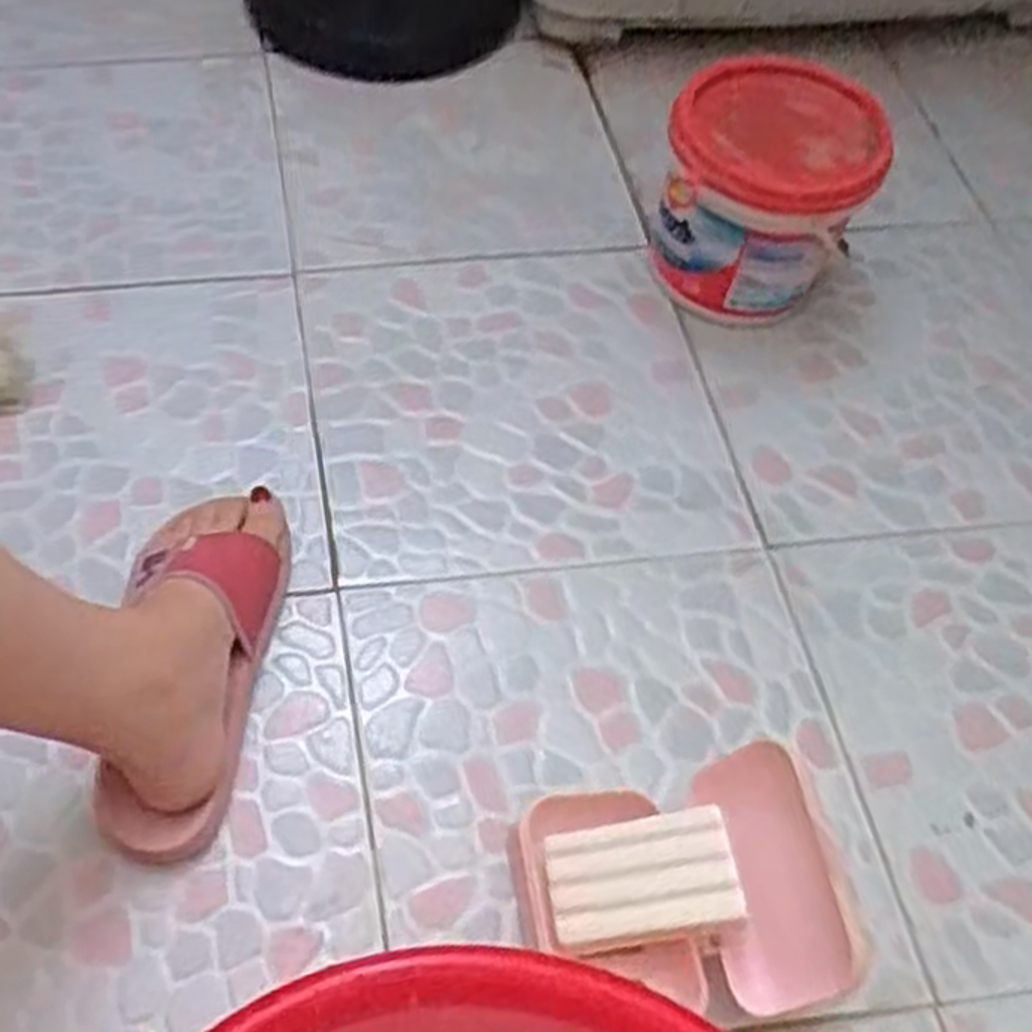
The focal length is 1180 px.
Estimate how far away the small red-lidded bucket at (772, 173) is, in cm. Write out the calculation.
Edges: (763, 55), (763, 322)
Real size: about 20.3 cm
Apparent size = 322 - 55 = 267 px
Depth = focal length * real size / apparent size = 1180 * 20.3 / 267 = 89.7 cm
